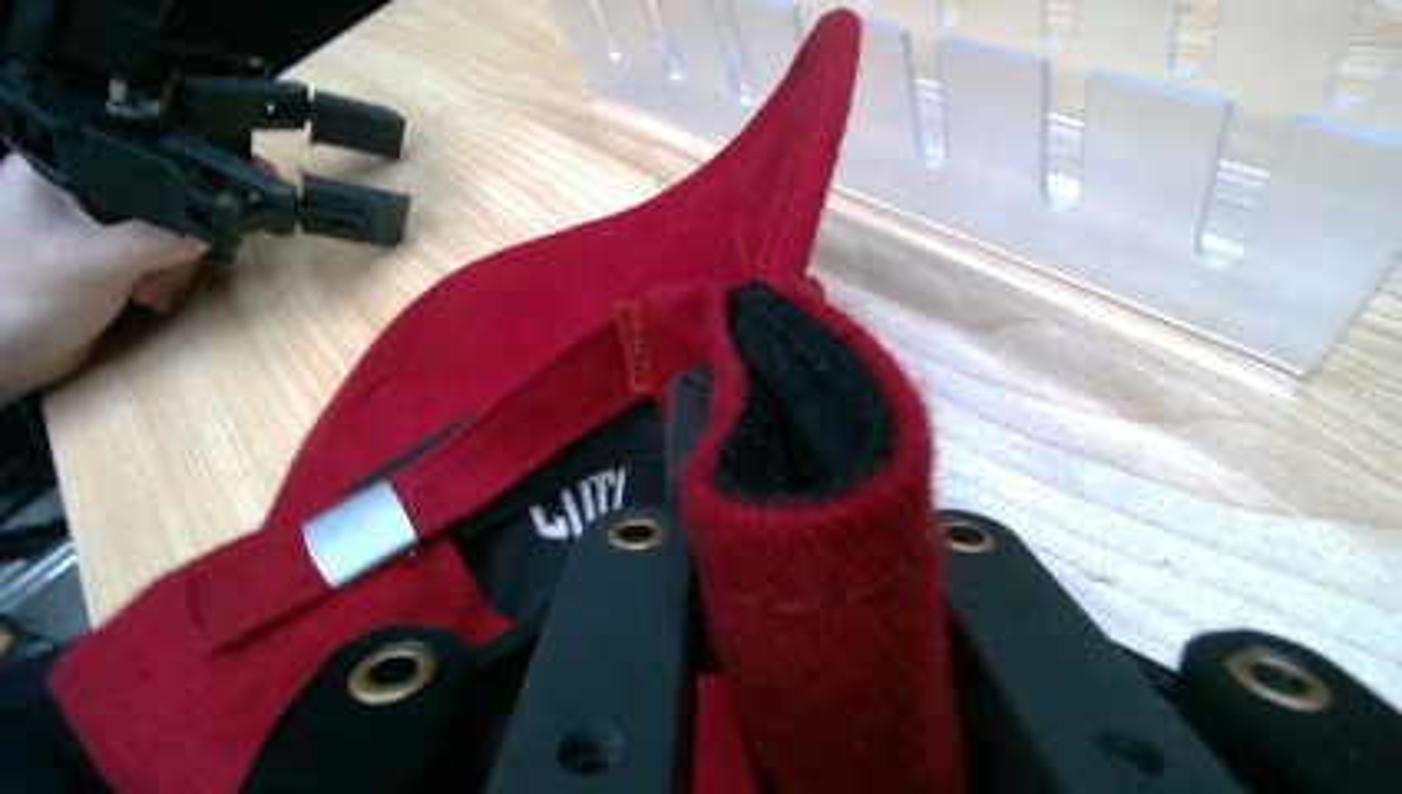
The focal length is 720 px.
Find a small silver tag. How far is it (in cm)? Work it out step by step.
Position in the image: (358, 534)
Edges: (312, 560), (401, 509)
Size in pixels = sqrt((401 - 312)^2 + (560 - 509)^2) = 103 px
Real size ≈ 2.7 cm
Depth = focal length * real size / size in pixels = 720 * 2.7 / 103 = 18.9 cm
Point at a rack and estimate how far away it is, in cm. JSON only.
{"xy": [1125, 167], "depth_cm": 16.6}
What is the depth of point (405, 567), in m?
0.191
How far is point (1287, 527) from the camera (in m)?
0.156
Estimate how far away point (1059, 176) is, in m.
0.182
